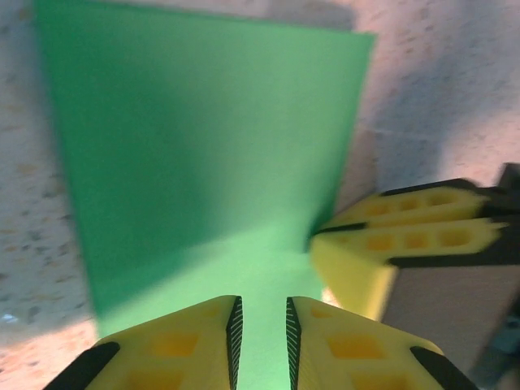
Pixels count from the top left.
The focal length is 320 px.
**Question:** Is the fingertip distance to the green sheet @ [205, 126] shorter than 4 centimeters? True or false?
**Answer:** False

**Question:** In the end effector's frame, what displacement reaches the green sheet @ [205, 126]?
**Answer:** Left: 1.7 centimeters / up: 4.9 centimeters / forward: 2.2 centimeters

